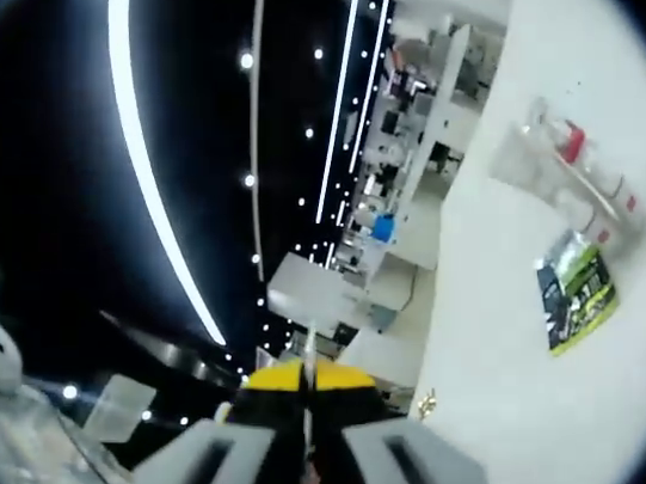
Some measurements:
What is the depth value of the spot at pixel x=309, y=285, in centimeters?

I'd estimate 488.0 cm.

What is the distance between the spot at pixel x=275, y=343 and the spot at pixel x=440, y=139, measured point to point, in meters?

About 5.705 m.

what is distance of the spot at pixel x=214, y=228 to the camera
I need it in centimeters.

It's about 310.4 cm away.

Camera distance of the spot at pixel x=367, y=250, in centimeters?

Looks like 355.5 cm.

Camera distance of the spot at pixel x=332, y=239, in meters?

6.466 m or so.

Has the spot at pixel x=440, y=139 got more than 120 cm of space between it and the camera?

yes

